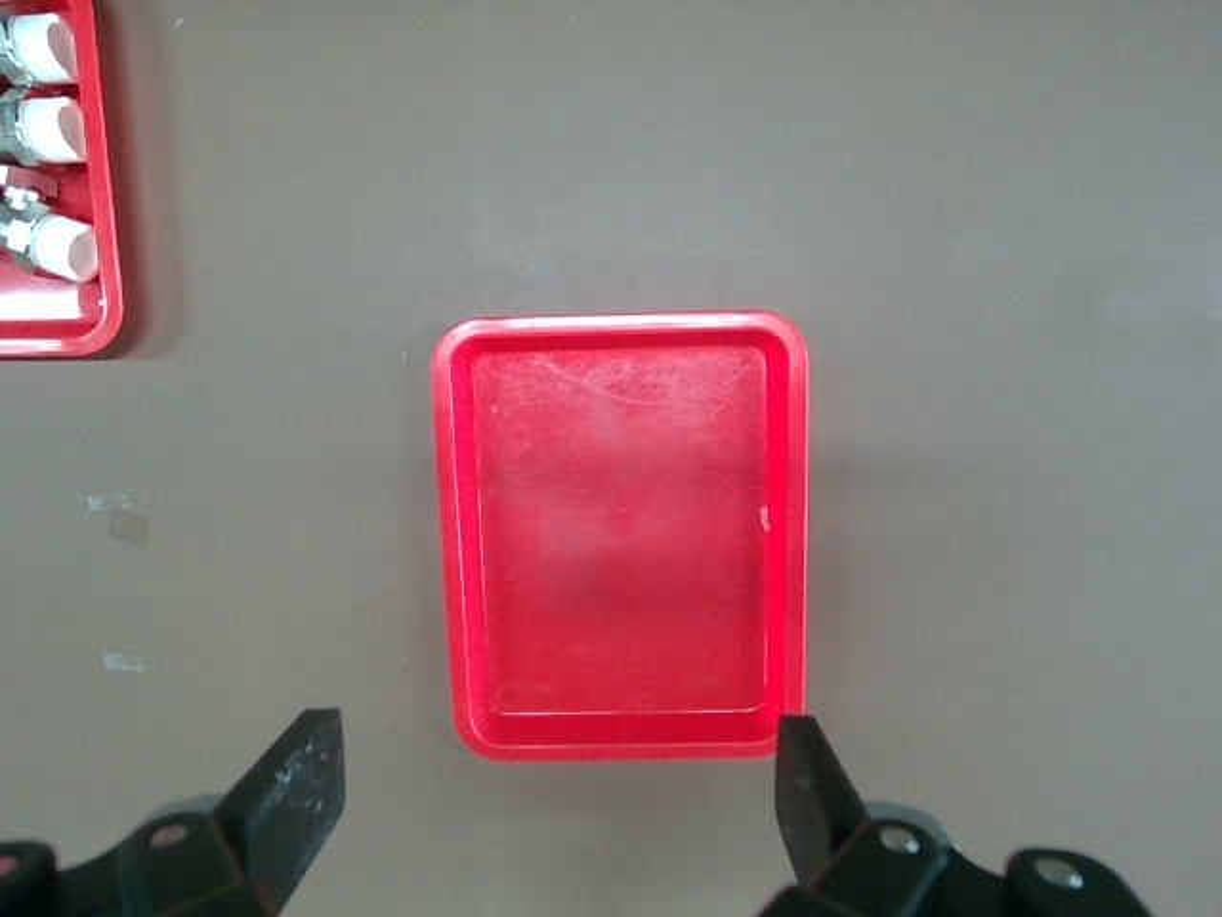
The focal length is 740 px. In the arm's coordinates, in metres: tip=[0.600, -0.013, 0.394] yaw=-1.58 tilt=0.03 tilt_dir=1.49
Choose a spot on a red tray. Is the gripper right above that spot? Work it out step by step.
Red tray: pixel (621, 453)
Spot straight below the gripper: (613, 480)
Error right in the image ≈ 0.007 m
Error up in the image ≈ 0.020 m
Image right, in the arm's axes = (cos(yaw), sin(yaw)) = (cos(-1.58), sin(-1.58)) = (-0.009, -1.000)
Image up, in the arm's axes = (-sin(yaw), cos(yaw)) = (1.000, -0.009)
Move = error right × image right + error up × image up = 0.007 × (-0.009, -1.000) + 0.020 × (1.000, -0.009) = (0.020, -0.007) m
Target = tip + move = (0.600, -0.013) + (0.020, -0.007) = (0.620, -0.020) m
Distance to move = √(0.020² + (-0.007)²) = 0.021 m
Lined up (within 0.02 m)? 0.021 ≥ 0.02, so no
